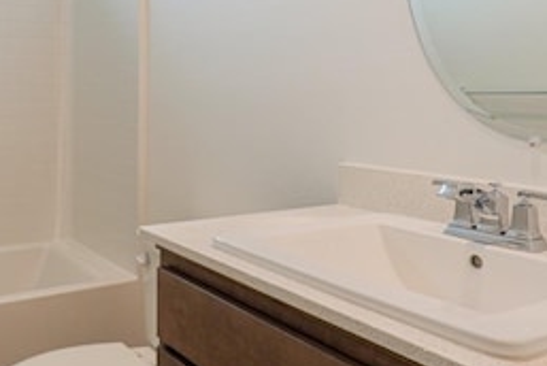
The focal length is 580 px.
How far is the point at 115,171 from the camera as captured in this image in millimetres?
2461

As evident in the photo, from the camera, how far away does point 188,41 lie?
2.01 metres

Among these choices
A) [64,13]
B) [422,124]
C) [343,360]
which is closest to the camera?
[343,360]

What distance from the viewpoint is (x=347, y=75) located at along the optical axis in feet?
4.82

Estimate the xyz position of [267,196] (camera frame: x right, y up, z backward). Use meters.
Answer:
(-0.03, -0.03, -1.74)

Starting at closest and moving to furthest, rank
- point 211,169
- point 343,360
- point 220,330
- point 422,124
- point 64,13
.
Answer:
point 343,360 → point 220,330 → point 422,124 → point 211,169 → point 64,13

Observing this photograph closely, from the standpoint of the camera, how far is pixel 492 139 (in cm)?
123

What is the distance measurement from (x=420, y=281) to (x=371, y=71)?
490 mm

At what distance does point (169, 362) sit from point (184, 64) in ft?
3.83

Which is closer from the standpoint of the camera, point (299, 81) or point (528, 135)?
point (528, 135)

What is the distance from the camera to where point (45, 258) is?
283cm

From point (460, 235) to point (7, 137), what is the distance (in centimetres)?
231

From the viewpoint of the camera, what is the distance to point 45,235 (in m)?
2.93

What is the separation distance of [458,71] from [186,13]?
1066mm

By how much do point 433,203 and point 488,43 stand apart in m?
0.34

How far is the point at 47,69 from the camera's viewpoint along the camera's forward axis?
2825 millimetres

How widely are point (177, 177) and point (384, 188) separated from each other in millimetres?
939

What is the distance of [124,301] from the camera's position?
7.77 feet

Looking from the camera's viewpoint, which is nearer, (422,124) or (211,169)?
(422,124)

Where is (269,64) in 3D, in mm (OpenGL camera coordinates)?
(-20, 345, -1681)

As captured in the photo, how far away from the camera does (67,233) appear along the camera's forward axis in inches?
116

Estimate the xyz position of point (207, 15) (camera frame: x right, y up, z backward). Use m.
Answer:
(-0.23, 0.57, -1.90)

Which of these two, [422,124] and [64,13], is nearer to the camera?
[422,124]
